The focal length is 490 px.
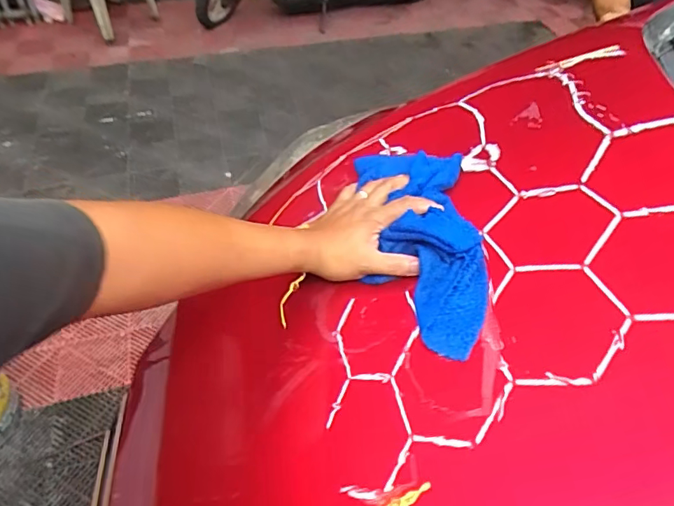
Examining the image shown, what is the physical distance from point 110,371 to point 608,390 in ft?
5.035

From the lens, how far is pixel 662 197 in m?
1.715

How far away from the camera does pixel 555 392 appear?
56.46 inches

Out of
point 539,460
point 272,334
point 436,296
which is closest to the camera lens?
point 436,296

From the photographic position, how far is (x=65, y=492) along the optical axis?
134.6 centimetres

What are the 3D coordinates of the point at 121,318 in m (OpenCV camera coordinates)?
(-0.734, 0.222, 1.727)

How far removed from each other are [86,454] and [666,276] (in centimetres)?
211.7

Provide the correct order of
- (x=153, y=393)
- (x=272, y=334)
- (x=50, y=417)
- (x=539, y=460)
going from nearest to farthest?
1. (x=272, y=334)
2. (x=153, y=393)
3. (x=539, y=460)
4. (x=50, y=417)

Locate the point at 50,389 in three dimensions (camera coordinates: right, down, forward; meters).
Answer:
(-0.878, 0.420, 1.569)

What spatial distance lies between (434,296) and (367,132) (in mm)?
403

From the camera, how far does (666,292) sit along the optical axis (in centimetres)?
190.4

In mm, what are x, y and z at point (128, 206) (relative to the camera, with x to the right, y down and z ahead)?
(-171, -38, 416)

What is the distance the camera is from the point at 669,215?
178.7 centimetres

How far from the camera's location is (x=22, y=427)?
1.485 metres

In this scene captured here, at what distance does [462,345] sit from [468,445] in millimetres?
1140

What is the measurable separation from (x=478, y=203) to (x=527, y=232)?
0.834 ft

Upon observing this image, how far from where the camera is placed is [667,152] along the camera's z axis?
5.168ft

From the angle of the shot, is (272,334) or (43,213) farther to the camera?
(272,334)

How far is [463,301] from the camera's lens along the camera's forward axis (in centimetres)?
49.2

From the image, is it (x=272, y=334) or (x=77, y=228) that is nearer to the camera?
(x=77, y=228)

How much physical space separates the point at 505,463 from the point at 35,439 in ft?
4.430

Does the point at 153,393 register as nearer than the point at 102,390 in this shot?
Yes

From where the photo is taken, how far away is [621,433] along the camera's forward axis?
1372 mm
